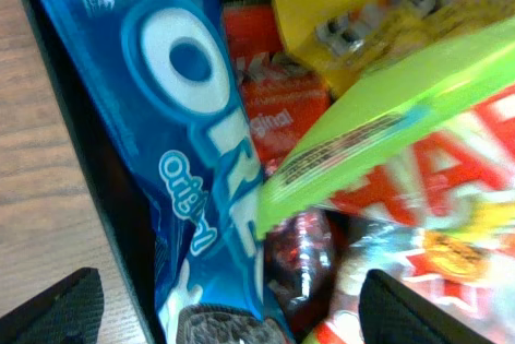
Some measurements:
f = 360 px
[request] Of left or right, which half of the picture lacks the yellow packet at (400, 20)?
a) left
b) right
[reply] a) left
[request] Were the photo printed and hung upside down on a wall, which of the red-orange packet at (265, 107) or the yellow packet at (400, 20) would be seen nearer the floor?
a) the red-orange packet
b) the yellow packet
[reply] b) the yellow packet
[request] To pan the camera from the yellow packet at (400, 20) toward the Oreo packet at (188, 129), which way should it not turn, right or left?
a) right
b) left
[reply] a) right
[request] In a coordinate system for this image where y increases upward, would the yellow packet at (400, 20) get a lower y value than the Oreo packet at (188, 129)?
a) no
b) yes
[reply] a) no
[request] If a cord tied at the lens exactly reached the yellow packet at (400, 20), would it be too short for the Oreo packet at (188, 129)?
a) yes
b) no
[reply] b) no
[request] If depth keying removed only the more distant of the red-orange packet at (265, 107) and the Oreo packet at (188, 129), would the Oreo packet at (188, 129) disappear from the picture?
a) yes
b) no
[reply] b) no
